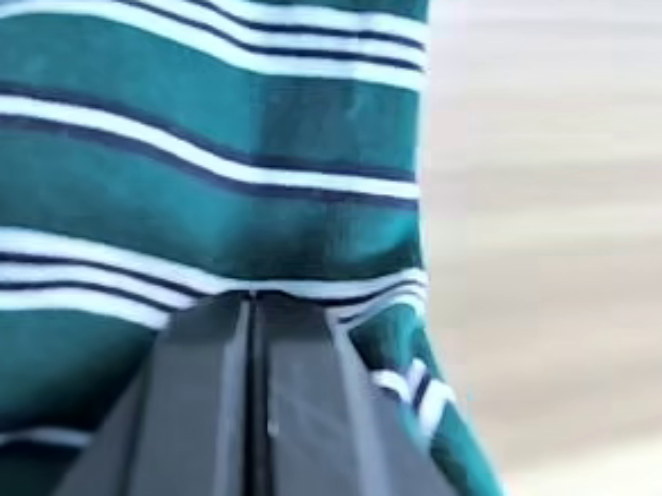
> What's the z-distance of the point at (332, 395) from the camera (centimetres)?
7.2 centimetres
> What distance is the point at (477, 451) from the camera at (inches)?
4.1 inches
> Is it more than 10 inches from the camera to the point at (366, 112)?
Nope
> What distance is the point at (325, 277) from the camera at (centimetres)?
10.5 centimetres
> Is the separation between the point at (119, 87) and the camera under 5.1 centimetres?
Nope
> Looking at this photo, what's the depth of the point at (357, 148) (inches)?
4.5 inches
